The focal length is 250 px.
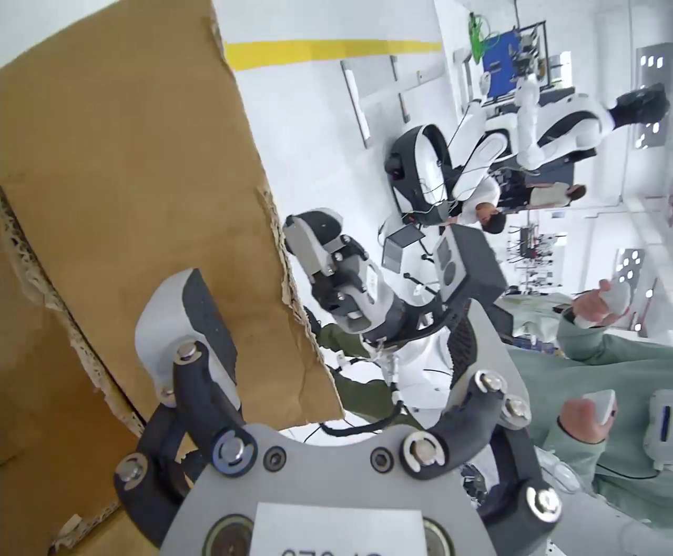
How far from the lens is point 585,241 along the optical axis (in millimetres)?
5191

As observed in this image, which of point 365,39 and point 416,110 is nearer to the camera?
point 365,39

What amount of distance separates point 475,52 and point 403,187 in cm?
90.0

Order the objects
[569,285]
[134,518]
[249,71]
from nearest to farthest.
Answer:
[134,518] → [249,71] → [569,285]

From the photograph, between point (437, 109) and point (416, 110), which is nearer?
point (416, 110)

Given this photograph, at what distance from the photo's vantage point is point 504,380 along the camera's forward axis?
0.078 m

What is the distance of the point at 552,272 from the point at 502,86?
497.0 cm

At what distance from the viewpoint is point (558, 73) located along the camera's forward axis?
3.642 metres

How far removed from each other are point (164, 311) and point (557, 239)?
7.717 meters

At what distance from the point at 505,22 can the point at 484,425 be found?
5.585 metres

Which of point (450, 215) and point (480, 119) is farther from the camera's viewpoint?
point (450, 215)

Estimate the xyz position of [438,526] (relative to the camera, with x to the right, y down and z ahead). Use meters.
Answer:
(0.022, 0.049, 0.047)

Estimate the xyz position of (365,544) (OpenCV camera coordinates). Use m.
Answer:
(0.007, 0.050, 0.045)

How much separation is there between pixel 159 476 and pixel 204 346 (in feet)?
0.126

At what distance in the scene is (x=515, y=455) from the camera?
7.1 cm

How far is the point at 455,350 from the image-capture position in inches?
4.16

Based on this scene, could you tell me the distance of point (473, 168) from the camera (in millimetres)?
1689

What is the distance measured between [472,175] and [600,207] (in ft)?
18.574

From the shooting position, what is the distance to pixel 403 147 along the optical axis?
1.724 metres

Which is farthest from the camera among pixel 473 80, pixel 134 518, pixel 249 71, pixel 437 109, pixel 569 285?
pixel 569 285

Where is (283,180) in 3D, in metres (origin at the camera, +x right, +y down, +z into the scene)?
(-0.200, -0.479, 1.171)

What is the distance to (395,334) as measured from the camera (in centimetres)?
26.0

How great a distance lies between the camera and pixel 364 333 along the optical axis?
255 mm
